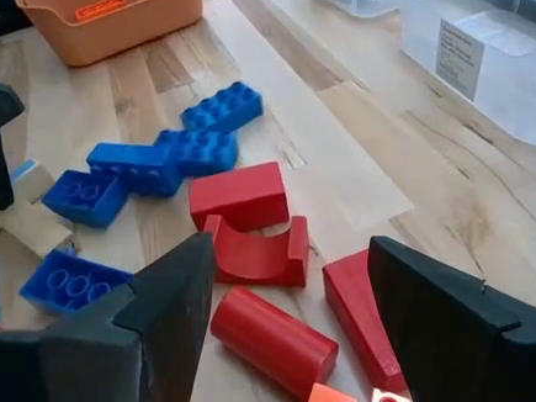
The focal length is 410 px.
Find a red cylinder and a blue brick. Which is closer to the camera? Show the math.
Red cylinder: pixel (275, 342), depth ≈ 18.7 cm
Blue brick: pixel (226, 111), depth ≈ 33.3 cm
Depths: 18.7 < 33.3
Closer: red cylinder
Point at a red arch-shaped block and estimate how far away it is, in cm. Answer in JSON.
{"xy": [259, 260], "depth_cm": 23.9}
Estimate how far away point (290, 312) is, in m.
0.224
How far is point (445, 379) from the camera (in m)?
0.073
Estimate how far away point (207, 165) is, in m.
0.295
